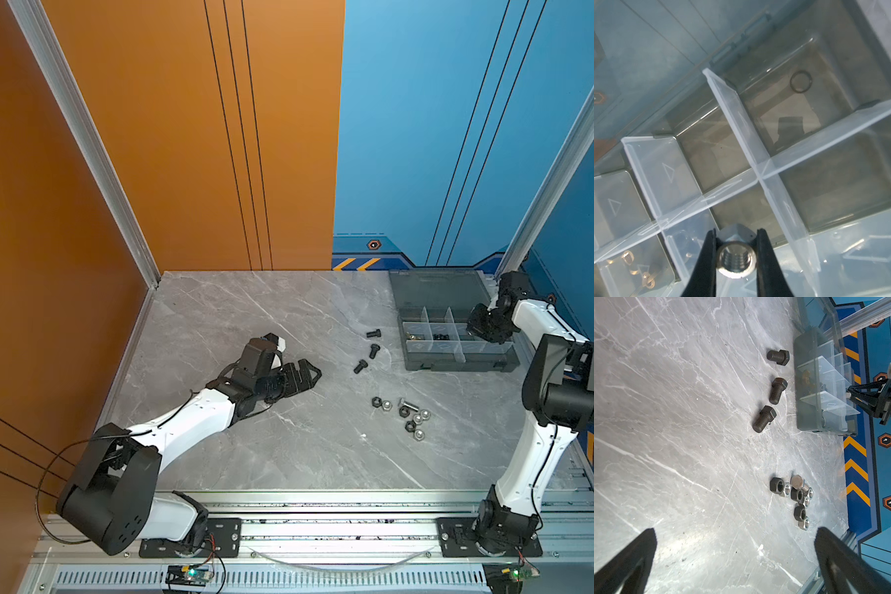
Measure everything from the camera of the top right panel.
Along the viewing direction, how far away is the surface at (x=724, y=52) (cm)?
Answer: 9.8
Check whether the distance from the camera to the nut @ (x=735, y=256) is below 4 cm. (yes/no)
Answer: no
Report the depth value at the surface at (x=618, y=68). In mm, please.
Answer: 175
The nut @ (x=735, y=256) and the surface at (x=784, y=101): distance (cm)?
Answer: 10.6
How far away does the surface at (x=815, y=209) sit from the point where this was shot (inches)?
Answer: 5.3
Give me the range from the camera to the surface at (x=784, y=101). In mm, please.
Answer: 133
